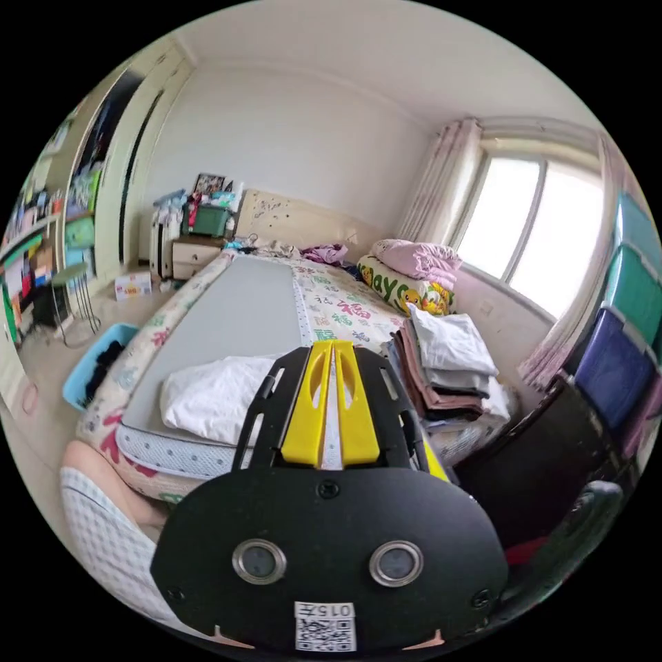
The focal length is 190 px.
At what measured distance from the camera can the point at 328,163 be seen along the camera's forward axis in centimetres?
186.9

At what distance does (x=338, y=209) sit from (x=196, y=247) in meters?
1.806

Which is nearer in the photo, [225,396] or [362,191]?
[225,396]

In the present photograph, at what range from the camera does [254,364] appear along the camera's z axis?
19.65 inches

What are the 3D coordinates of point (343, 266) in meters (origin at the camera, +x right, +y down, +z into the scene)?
(0.114, -0.876, 2.316)

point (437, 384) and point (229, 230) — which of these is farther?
point (229, 230)

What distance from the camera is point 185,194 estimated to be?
1.412m

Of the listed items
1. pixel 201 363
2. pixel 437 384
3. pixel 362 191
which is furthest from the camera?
pixel 362 191

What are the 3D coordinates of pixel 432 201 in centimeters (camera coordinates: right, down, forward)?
(117.3, -161.1, 178.1)

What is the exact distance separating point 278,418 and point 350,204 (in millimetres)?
2864

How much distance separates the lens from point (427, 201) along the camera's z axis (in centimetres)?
184.9

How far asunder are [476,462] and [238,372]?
1213mm

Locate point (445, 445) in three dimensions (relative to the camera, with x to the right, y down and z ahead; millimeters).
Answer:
(392, 383, 551)

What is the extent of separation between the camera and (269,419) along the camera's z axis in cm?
7.2

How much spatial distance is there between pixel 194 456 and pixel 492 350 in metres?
1.880

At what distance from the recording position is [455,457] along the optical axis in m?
0.643

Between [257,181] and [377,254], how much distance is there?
174.3 centimetres

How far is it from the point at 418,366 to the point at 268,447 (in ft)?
2.198

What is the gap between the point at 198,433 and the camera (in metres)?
0.302

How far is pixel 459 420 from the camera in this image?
0.575 metres

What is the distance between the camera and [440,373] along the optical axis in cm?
59.0

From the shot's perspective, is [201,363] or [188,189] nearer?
[201,363]

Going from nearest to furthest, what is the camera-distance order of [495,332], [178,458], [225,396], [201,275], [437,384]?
[178,458], [225,396], [437,384], [201,275], [495,332]
